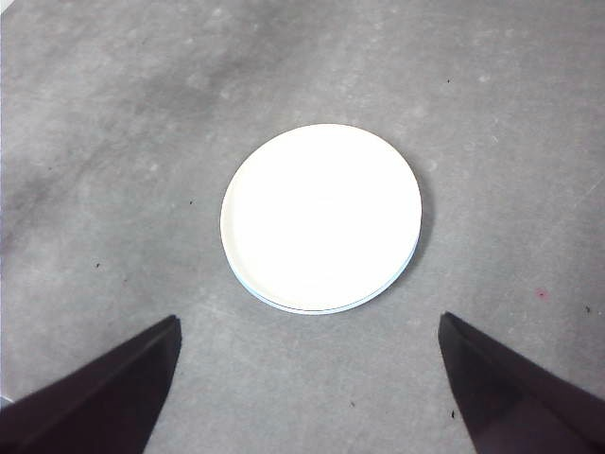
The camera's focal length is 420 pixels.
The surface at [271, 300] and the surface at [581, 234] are 30 centimeters apart.
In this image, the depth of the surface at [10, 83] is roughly 66 centimeters.
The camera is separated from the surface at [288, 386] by 38 centimeters.
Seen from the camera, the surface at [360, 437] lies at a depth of 35 centimeters.
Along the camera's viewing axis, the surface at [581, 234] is 40 centimeters out.
